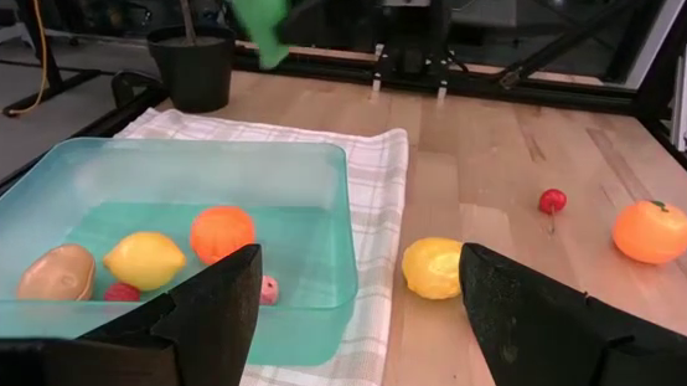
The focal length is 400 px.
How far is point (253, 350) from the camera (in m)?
0.246
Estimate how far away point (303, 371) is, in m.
0.255
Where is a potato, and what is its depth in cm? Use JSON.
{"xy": [58, 272], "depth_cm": 26.3}
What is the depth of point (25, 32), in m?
3.047
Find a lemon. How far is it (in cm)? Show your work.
Pixel: (145, 260)
Edges: (123, 282), (168, 238)
Apparent span = √((168 − 123)² + (282 − 238)²) = 63 px
Real span ≈ 4.3 cm
Depth = focal length × real span / apparent span = 400 × 4.3 / 63 = 27.3 cm
